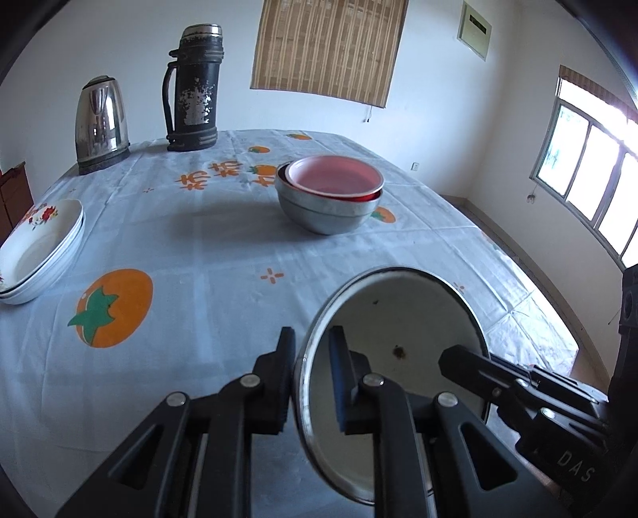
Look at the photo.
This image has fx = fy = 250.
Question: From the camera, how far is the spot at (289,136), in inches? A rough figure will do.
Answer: Approximately 26 inches.

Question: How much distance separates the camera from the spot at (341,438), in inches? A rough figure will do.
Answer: Approximately 4 inches.

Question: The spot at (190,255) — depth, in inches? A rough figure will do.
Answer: Approximately 9 inches.

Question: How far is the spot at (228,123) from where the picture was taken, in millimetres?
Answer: Approximately 1507 millimetres.

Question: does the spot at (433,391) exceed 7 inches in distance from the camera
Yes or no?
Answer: No.

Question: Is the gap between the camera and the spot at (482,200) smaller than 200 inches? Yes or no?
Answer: Yes.

